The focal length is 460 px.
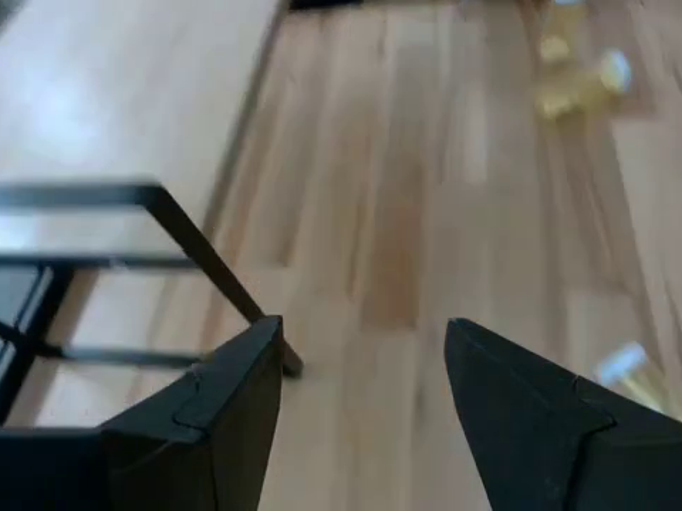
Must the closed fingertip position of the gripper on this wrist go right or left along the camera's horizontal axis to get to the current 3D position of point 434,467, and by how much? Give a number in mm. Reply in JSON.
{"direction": "right", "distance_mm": 41}

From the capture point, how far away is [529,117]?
35.1cm

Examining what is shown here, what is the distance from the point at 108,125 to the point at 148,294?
154 millimetres

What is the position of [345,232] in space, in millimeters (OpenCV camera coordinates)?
(3, -17, 329)

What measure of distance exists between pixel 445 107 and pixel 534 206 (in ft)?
0.385

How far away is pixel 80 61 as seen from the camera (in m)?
0.249

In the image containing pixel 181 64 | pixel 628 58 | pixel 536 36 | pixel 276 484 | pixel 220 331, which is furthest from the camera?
pixel 536 36

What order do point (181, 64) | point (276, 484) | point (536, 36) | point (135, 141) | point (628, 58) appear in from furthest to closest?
point (536, 36) > point (628, 58) > point (276, 484) > point (181, 64) > point (135, 141)

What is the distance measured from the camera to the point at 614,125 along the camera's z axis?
331mm

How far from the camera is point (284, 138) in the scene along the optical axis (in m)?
0.394

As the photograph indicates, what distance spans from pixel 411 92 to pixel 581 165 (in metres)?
0.149

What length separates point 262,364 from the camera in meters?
0.080

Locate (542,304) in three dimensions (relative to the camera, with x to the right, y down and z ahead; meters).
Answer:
(0.119, 0.029, 0.274)

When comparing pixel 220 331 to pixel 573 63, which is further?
pixel 573 63

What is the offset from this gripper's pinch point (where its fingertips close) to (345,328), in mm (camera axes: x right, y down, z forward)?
(-5, 26, 181)

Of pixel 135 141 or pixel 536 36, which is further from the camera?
pixel 536 36

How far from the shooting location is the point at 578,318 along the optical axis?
0.265 meters

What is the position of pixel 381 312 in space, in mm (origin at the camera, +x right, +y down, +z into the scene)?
(25, 36, 291)

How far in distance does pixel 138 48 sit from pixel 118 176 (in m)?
0.094

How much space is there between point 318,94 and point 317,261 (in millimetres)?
176

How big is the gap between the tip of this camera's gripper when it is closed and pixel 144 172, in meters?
0.133

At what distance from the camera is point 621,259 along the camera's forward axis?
279 mm

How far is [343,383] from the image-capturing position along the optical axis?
272 millimetres

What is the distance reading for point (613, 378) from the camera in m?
0.231

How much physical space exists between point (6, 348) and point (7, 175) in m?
0.166

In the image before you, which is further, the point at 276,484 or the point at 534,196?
the point at 534,196

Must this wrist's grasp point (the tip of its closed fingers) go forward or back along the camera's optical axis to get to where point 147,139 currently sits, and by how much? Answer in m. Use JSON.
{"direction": "forward", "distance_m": 0.092}
